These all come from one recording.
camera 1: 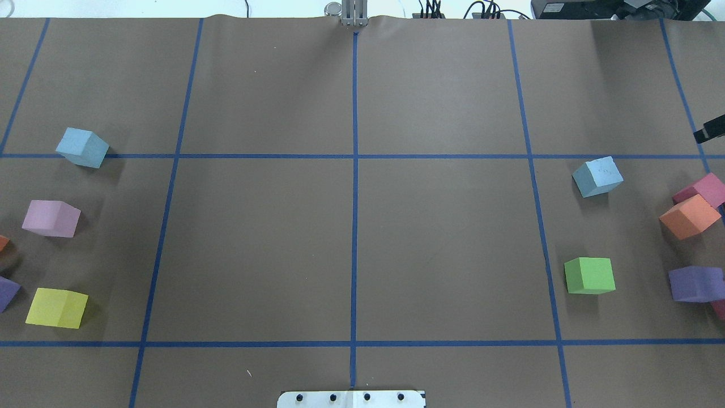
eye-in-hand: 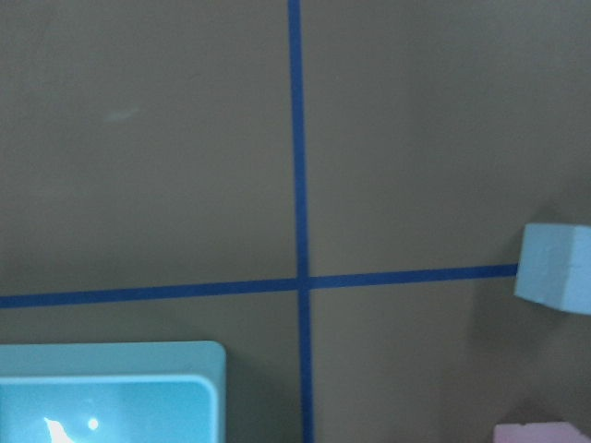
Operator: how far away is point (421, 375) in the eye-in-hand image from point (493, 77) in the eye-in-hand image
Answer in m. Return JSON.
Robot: {"value_m": 0.253}
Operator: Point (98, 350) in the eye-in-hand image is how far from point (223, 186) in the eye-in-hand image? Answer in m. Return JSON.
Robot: {"value_m": 0.163}
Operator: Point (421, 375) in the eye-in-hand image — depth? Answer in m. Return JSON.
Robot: {"value_m": 0.360}
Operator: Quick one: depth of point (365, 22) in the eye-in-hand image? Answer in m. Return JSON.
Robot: {"value_m": 0.354}
